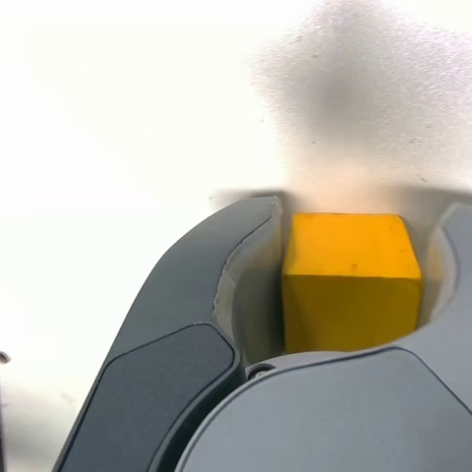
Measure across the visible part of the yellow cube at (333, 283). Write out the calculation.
True size ≈ 3.9 cm
Opposite edges: (282, 283), (421, 283)
Size in pixels = 421 - 282 = 139 px
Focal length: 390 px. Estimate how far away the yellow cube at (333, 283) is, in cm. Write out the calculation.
Depth = focal length × true size / size in pixels = 390 × 3.9 / 139 = 10.9 cm
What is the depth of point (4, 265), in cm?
17.7
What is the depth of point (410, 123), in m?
0.124
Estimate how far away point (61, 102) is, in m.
0.134
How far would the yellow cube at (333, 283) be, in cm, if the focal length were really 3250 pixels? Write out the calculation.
Depth = focal length × true size / size in pixels = 3250 × 3.9 / 139 = 91.2 cm
